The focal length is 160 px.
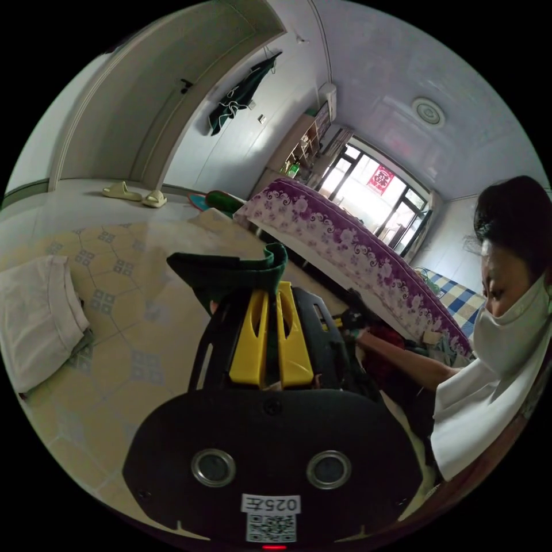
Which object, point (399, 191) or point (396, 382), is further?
point (399, 191)

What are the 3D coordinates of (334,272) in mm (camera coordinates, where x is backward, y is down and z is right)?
(-1183, -73, 417)

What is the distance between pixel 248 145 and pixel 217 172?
2.415 ft

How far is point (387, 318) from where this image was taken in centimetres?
114.3

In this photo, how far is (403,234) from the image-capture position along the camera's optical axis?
3.692 m

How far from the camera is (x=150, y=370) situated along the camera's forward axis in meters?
0.320

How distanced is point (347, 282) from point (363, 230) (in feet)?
1.370

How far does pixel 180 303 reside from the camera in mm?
556

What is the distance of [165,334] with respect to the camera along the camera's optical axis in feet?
1.419

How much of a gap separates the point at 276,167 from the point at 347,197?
2.365m

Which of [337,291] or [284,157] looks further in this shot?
[284,157]

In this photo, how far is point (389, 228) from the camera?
389.1 centimetres

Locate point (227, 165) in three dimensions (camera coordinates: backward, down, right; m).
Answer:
(-2.105, -1.850, -0.823)

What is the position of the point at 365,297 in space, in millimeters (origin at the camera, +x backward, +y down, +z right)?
(-1158, 123, 674)

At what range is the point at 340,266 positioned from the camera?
3.807 feet

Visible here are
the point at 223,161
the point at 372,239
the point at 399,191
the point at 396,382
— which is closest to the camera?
the point at 396,382

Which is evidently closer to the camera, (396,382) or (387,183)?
(396,382)

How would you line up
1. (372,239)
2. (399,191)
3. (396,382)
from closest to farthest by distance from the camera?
(396,382) < (372,239) < (399,191)

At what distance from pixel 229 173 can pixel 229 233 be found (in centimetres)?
180.1

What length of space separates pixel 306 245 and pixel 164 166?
1.785m

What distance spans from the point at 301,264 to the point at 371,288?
1.962ft

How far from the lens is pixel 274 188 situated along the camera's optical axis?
1.169 m

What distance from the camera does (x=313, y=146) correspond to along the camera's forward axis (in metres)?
3.139
